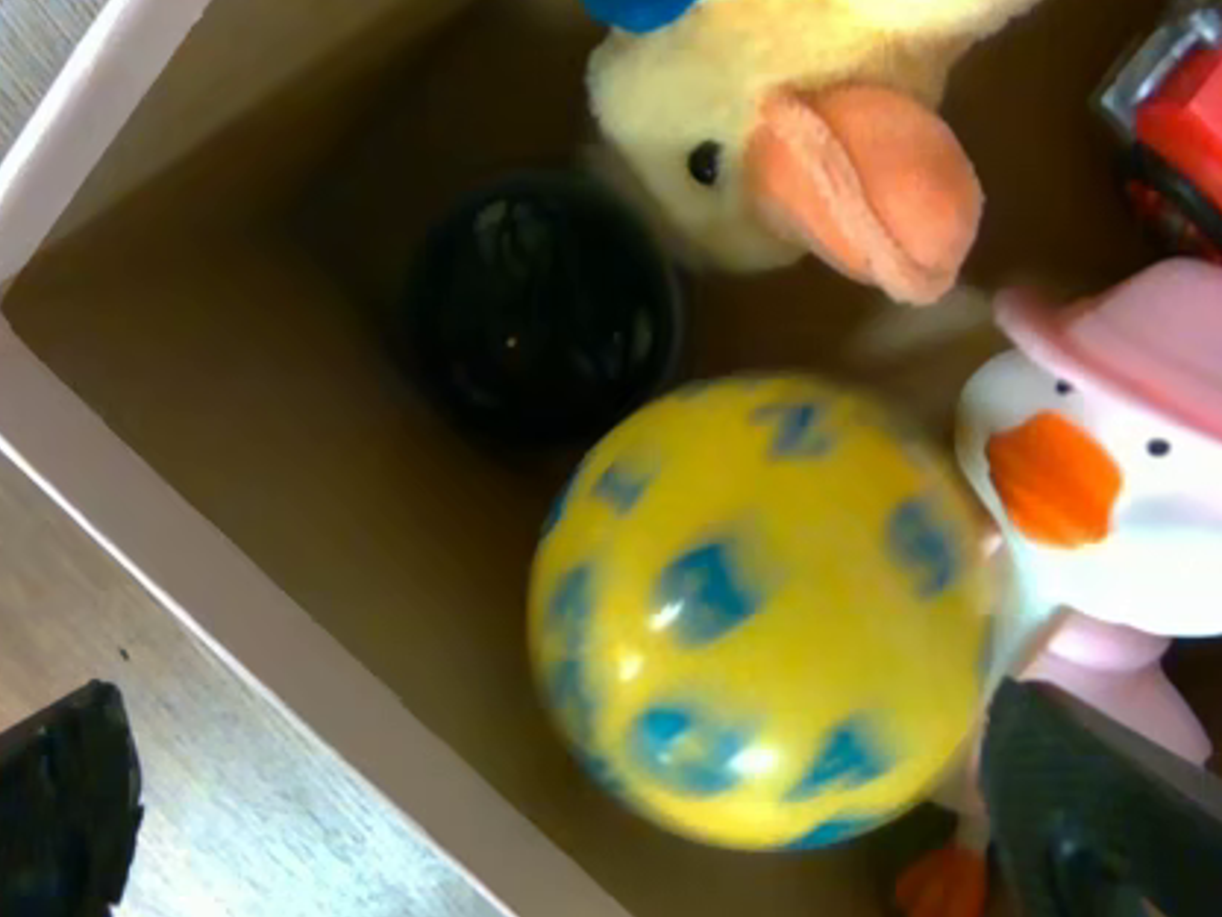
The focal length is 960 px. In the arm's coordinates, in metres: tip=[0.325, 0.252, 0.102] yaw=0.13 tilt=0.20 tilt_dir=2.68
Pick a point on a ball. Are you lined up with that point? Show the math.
Ball: at (759, 595)
Where the gripper would land: (601, 575)
Gap right in the picture ≈ 0.020 m
Gap up in the picture ≈ -0.001 m
Picture right, in the arm's axes = (cos(yaw), sin(yaw)) = (cos(0.13), sin(0.13)) = (0.992, 0.130)
Picture up, in the arm's axes = (-sin(yaw), cos(yaw)) = (-0.130, 0.992)
Move = gap right × picture right + gap up × picture up = 0.020 × (0.992, 0.130) + (-0.001) × (-0.130, 0.992) = (0.020, 0.002) m
Goal = tip + move = (0.325, 0.252) + (0.020, 0.002) = (0.345, 0.254) m
Distance to move = √(0.020² + 0.002²) = 0.02010 m
Lined up (within 0.02 m)? 0.02010 ≥ 0.02, so no
